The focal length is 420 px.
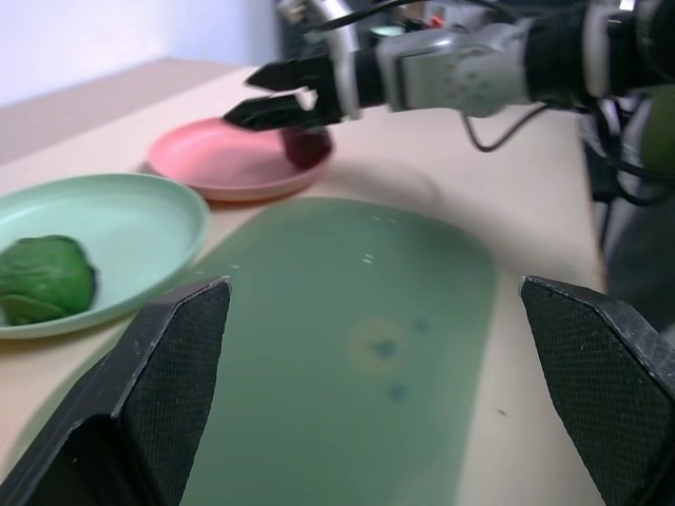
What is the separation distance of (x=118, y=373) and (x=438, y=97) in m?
0.325

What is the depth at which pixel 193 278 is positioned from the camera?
29.3 cm

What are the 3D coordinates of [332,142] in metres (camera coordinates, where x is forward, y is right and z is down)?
(0.444, -0.006, -0.119)

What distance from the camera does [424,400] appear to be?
0.224m

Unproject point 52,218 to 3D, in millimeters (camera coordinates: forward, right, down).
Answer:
(344, -237, -30)

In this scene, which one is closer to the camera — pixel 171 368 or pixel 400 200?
pixel 171 368

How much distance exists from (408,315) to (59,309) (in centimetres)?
21.0

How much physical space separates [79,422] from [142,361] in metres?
0.011

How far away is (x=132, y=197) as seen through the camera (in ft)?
1.208

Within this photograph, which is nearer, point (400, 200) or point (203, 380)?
point (203, 380)

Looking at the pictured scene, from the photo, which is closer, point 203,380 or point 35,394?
point 203,380

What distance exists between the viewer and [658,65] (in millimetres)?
249

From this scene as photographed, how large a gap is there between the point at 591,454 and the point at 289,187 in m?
0.335

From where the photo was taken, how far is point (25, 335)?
235 millimetres

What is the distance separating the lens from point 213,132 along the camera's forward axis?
19.33 inches

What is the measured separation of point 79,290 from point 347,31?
0.279 m

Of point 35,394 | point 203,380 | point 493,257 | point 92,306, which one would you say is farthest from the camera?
point 493,257

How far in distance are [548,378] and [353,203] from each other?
0.998 ft

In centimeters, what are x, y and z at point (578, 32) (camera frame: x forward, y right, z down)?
(26.5, 15.4, -14.3)

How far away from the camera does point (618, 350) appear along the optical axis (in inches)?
2.62

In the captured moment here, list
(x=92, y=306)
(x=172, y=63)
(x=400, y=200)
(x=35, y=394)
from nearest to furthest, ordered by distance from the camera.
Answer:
1. (x=35, y=394)
2. (x=92, y=306)
3. (x=400, y=200)
4. (x=172, y=63)

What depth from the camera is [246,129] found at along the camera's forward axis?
0.388 meters

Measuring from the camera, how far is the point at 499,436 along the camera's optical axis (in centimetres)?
20.8
